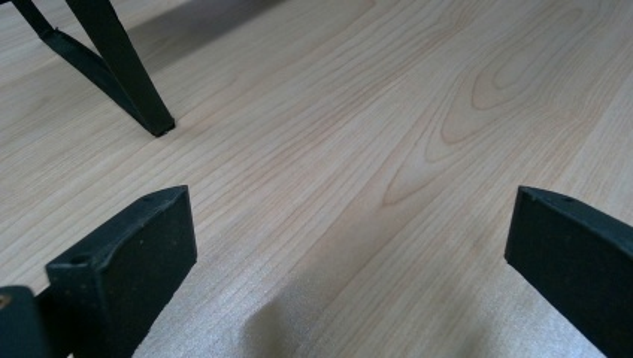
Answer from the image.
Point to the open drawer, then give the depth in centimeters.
no open drawer in view
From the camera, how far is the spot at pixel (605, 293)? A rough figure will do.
~7 centimetres
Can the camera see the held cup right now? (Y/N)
N
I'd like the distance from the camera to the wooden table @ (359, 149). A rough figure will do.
~20 centimetres
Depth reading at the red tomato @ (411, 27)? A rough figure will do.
not in view
